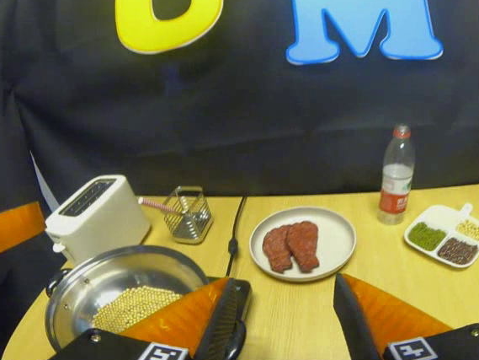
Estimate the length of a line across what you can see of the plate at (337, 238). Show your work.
Actual size ≈ 20.8 cm
Opposite edges: (249, 244), (355, 244)
Size in the image = 355 - 249 = 106 px
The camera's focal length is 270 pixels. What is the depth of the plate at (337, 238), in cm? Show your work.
Depth = focal length × actual size / size in the image = 270 × 20.8 / 106 = 53.0 cm
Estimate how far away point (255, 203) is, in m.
0.679
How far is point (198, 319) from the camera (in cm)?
9.7
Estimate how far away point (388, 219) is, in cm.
53.3
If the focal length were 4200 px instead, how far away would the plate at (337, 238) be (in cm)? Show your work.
Depth = focal length × actual size / size in the image = 4200 × 20.8 / 106 = 824.2 cm
